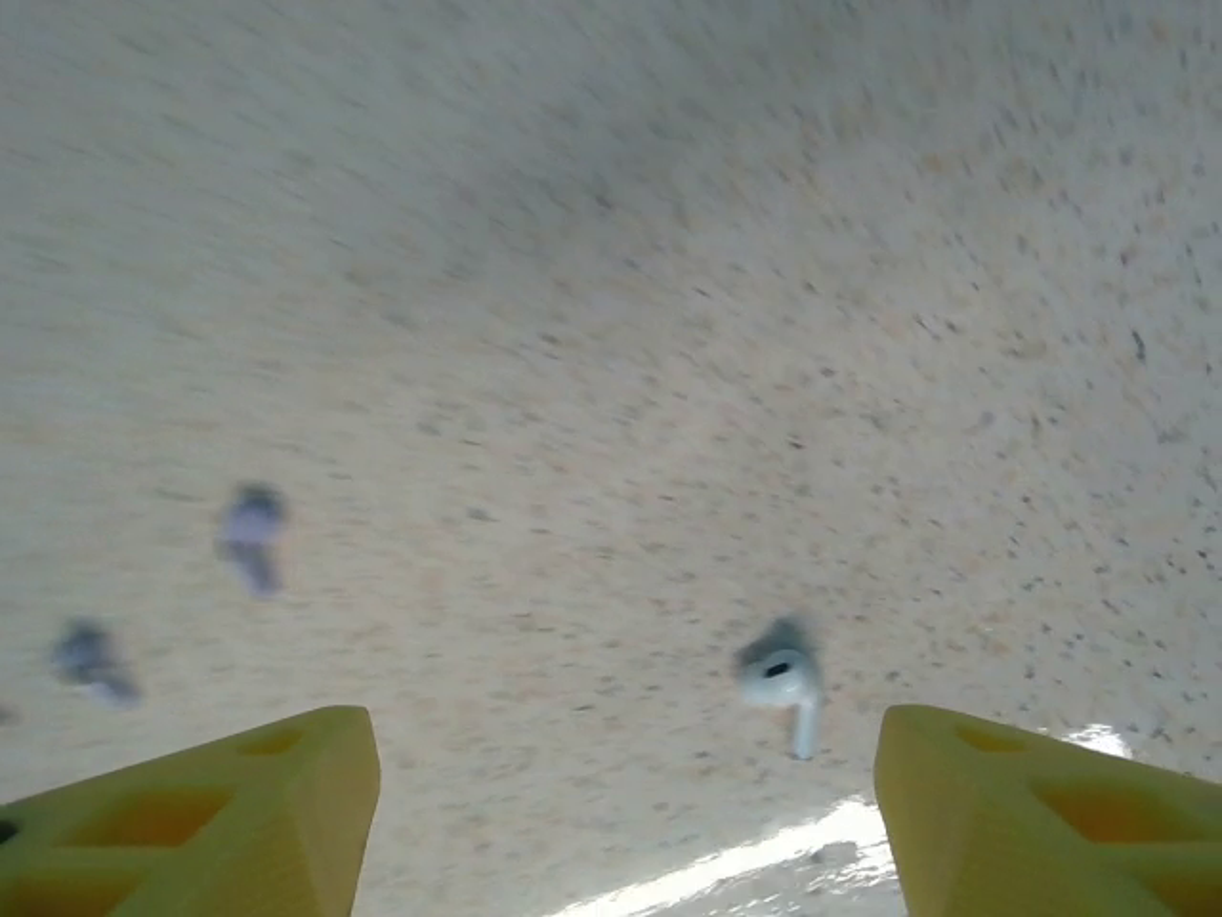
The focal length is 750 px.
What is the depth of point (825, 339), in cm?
21.2
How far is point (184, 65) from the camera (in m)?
0.249
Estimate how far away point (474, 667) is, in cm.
23.7
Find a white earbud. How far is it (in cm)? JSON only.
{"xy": [783, 679], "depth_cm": 21.5}
